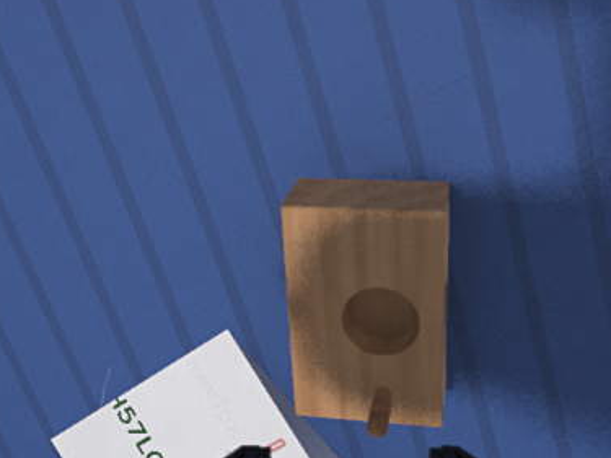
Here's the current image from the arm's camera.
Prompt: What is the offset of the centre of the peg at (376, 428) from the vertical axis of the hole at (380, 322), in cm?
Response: 2.2

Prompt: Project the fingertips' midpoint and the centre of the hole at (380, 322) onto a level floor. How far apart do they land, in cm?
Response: 1.2

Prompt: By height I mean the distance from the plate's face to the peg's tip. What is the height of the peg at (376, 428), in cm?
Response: 1.3

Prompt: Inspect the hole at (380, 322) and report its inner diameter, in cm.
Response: 2.0

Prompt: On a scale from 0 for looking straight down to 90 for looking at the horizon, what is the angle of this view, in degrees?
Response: 28

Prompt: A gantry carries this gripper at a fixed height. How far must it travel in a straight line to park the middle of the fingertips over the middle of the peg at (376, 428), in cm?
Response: 3.4

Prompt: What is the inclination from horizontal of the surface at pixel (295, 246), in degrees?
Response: 0

